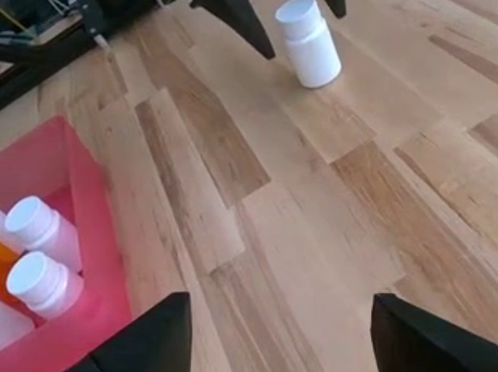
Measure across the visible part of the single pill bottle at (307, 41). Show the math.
Physical span ≈ 4.0 cm
Endpoints: (285, 49), (330, 34)
Apparent span = √((330 − 285)² + (49 − 34)²) = 47 px
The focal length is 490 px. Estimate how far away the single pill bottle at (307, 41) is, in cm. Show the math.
Distance from the camera = focal length × physical span / apparent span = 490 × 4.0 / 47 = 41.7 cm
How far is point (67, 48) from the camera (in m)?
0.720
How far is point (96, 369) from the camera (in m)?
0.071
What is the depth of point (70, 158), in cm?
43.2
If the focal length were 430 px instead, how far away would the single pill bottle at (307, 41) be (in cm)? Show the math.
Distance from the camera = focal length × physical span / apparent span = 430 × 4.0 / 47 = 36.6 cm
